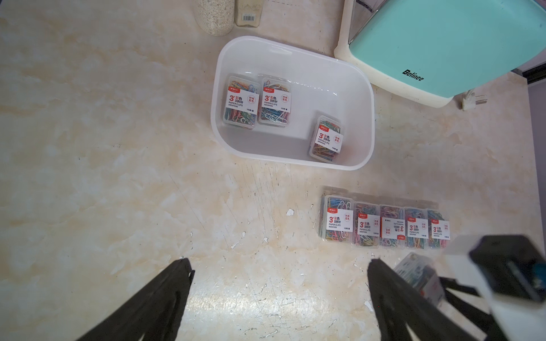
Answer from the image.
The end effector reaches the storage box at pixel (370, 118) with its fingertips after moving 0.151 meters to the right, 0.013 meters up and 0.237 meters forward.
